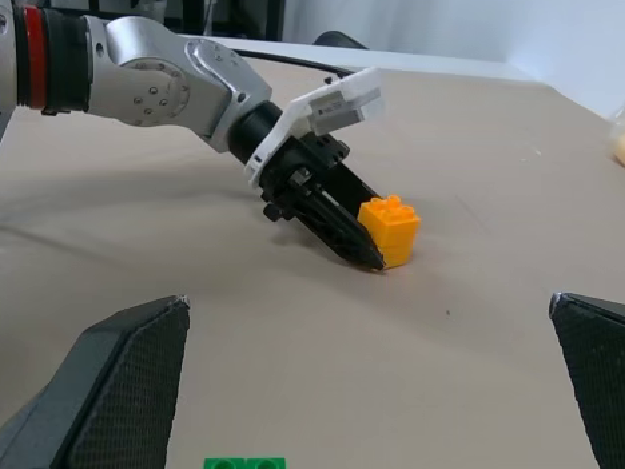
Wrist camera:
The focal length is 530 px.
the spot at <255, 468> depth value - 7.6 in.
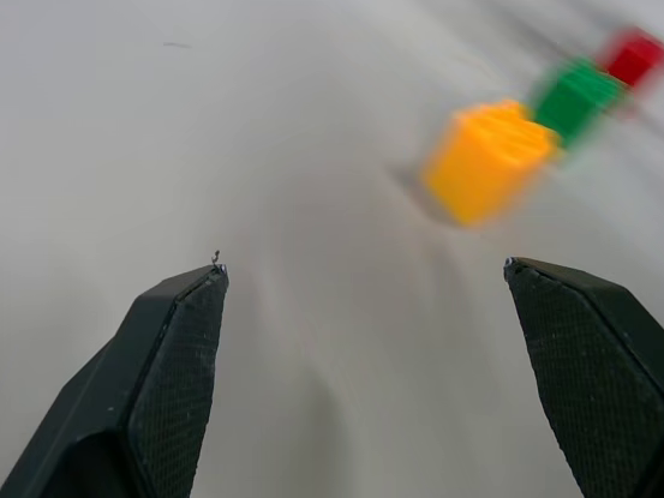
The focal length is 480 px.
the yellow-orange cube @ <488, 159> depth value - 7.1 in.
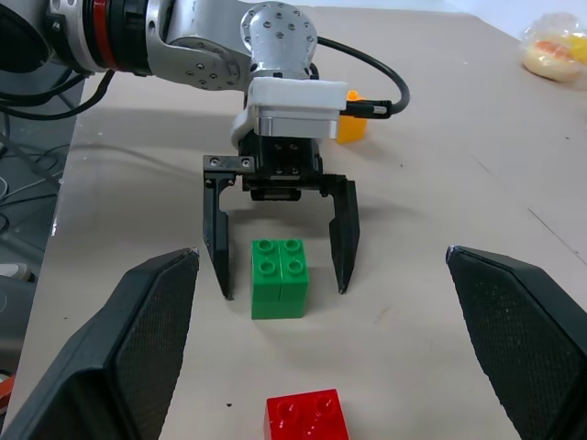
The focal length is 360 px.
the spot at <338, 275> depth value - 9.5 in.
